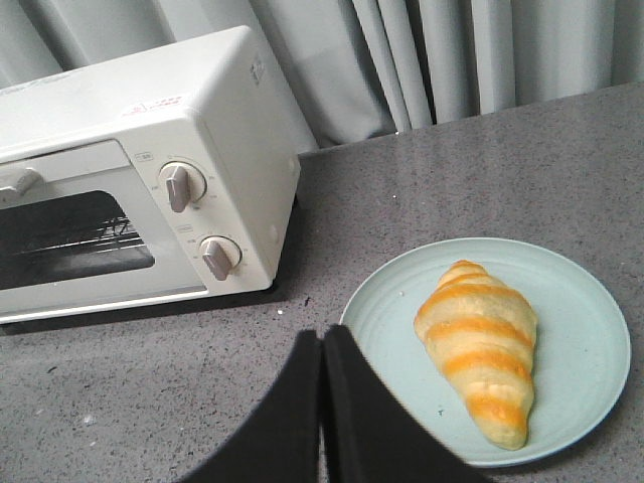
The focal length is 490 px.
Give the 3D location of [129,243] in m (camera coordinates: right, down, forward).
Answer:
(-0.189, 0.011, 0.475)

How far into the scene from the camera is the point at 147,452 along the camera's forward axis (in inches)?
15.23

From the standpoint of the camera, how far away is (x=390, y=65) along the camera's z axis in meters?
0.638

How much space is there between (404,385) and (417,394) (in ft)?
0.040

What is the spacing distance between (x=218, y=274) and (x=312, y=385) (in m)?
0.349

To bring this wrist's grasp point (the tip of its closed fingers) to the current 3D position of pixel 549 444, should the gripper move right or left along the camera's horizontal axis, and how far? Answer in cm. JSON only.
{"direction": "right", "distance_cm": 13.3}

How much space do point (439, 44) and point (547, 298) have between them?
36.7 centimetres

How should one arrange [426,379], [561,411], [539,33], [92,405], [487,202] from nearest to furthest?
[561,411] → [426,379] → [92,405] → [487,202] → [539,33]

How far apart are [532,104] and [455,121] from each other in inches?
3.84

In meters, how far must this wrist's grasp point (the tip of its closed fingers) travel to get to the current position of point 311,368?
0.027

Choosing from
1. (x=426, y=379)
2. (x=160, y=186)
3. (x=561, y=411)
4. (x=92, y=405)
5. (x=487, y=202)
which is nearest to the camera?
(x=561, y=411)

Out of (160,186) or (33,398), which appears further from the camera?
(33,398)

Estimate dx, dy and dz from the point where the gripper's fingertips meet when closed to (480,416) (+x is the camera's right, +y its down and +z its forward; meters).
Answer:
(0.097, 0.085, 0.195)

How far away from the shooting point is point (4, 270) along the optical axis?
20.25 inches

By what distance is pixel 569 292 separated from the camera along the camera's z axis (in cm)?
38.1

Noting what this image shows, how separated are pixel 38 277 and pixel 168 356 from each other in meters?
0.161

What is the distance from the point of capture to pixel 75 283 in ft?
1.582

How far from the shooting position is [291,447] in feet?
0.223

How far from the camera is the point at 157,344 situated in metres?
0.479

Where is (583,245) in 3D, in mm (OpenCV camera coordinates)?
(222, 12, 428)

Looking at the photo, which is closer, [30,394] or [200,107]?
[200,107]

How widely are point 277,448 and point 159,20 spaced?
0.704m

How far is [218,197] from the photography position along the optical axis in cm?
39.7

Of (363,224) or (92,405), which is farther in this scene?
(363,224)

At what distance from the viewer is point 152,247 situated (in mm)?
444

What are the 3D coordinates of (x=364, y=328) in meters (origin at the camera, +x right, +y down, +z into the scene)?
(0.032, 0.081, 0.409)

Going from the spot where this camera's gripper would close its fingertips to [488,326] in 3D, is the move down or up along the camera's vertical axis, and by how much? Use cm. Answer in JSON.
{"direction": "down", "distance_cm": 3.3}
